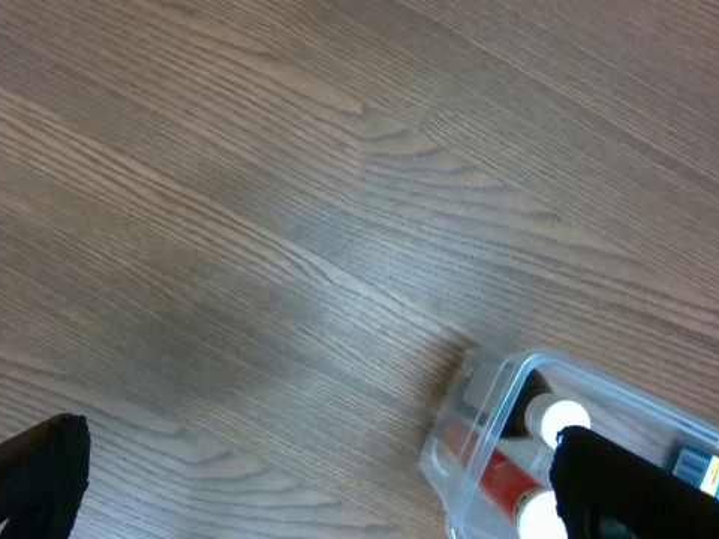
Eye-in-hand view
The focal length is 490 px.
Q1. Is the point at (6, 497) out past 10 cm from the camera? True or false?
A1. false

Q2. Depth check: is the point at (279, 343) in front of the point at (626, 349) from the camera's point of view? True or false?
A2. true

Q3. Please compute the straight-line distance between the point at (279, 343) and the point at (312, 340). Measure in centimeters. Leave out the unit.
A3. 2.5

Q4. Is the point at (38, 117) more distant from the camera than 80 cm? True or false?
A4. false

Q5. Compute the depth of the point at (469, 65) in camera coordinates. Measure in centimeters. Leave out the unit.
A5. 40.1

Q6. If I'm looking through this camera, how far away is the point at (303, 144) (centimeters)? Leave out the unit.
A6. 37.2

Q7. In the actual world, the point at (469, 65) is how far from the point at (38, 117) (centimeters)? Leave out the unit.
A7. 33.3

